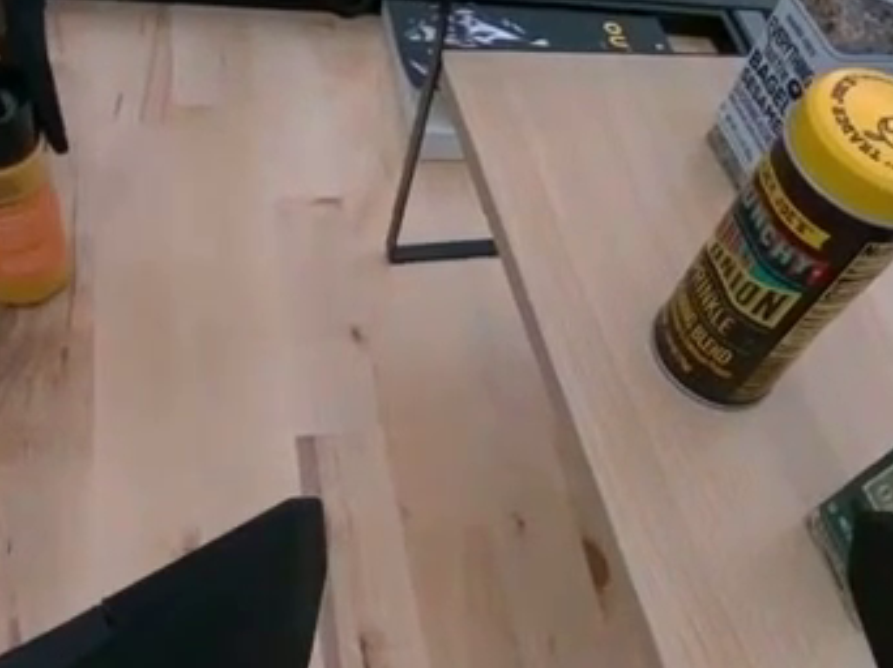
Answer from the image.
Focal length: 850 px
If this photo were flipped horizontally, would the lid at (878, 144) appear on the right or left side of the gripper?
left

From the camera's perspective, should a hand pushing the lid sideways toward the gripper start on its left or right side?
right

